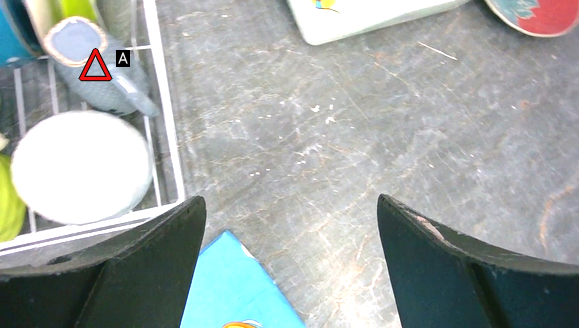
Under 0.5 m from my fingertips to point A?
yes
